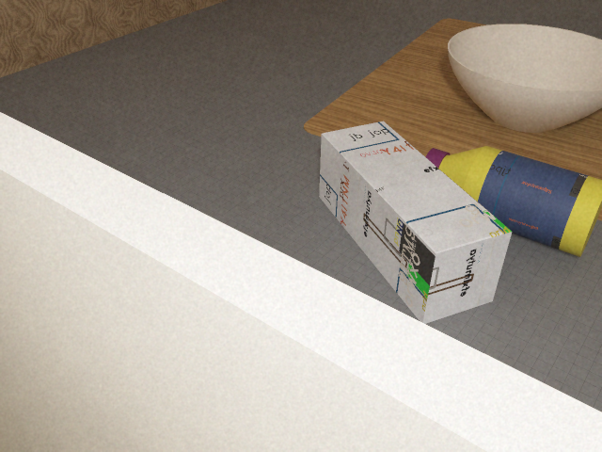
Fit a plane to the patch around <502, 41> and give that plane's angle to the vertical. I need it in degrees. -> 29°.
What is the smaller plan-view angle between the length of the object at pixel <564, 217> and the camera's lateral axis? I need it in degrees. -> 34°.
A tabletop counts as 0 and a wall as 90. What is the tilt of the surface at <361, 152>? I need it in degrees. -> 0°.
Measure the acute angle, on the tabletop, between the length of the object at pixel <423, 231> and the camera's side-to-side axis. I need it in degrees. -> 67°.
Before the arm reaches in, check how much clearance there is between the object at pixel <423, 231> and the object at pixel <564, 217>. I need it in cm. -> 1.5 centimetres.
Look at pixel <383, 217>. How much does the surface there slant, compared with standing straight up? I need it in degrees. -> 0°.
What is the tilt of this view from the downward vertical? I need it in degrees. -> 53°.
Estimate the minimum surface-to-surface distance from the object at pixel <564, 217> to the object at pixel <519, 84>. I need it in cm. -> 8.3 centimetres.
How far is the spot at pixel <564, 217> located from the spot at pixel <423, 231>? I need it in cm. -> 11.9 centimetres.
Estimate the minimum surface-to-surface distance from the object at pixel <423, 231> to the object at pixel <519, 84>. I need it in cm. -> 12.3 centimetres.
